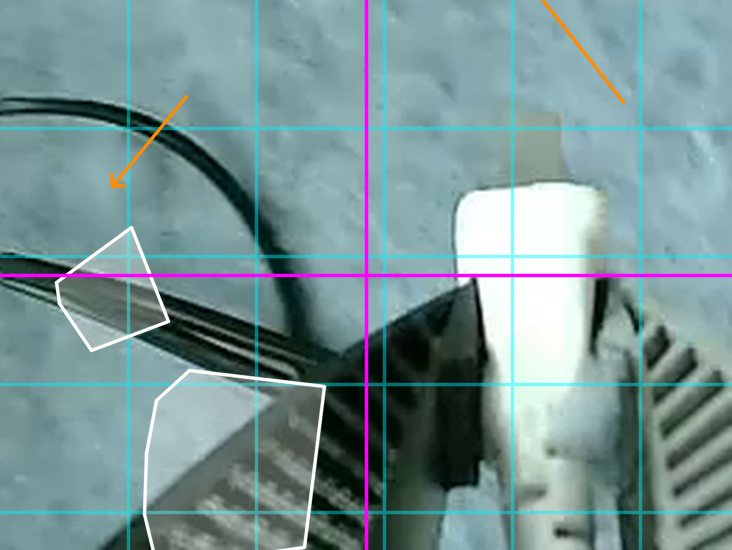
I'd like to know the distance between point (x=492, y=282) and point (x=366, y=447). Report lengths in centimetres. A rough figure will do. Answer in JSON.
{"answer_cm": 3}
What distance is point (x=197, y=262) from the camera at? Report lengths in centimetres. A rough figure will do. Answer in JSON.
{"answer_cm": 27}
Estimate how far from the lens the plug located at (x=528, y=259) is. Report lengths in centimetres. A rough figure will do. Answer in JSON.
{"answer_cm": 13}
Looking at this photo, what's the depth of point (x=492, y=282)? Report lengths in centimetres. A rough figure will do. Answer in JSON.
{"answer_cm": 13}
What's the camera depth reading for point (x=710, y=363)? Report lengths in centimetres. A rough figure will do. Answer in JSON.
{"answer_cm": 11}
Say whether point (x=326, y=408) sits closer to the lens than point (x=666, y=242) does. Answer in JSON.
{"answer": true}
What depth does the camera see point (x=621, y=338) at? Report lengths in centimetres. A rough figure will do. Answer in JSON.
{"answer_cm": 12}
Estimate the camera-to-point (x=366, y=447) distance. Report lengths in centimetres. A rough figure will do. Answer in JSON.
{"answer_cm": 11}
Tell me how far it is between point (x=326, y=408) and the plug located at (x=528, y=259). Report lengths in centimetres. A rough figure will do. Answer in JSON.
{"answer_cm": 3}
